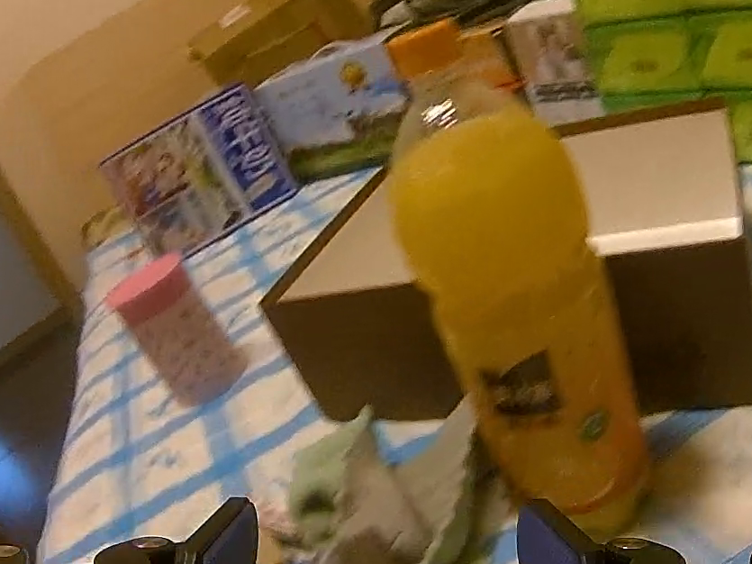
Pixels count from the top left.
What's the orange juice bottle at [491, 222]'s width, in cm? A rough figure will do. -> Around 8 centimeters
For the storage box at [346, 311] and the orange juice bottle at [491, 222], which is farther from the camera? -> The storage box
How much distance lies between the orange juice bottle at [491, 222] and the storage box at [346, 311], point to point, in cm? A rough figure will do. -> Around 20 centimeters
